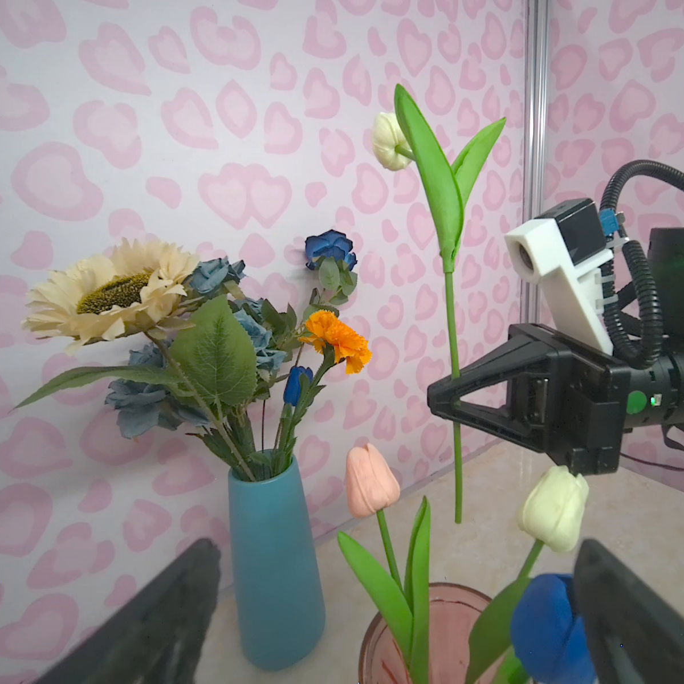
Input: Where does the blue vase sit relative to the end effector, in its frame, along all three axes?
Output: 11.9 centimetres left, 29.2 centimetres down and 20.0 centimetres forward to reach the blue vase.
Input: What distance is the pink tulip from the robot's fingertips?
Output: It measures 15.3 centimetres.
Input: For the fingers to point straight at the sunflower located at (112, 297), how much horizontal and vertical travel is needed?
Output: Approximately 16.6 centimetres left and 0.6 centimetres up.
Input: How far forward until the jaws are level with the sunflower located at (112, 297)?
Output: Something like 15.9 centimetres.
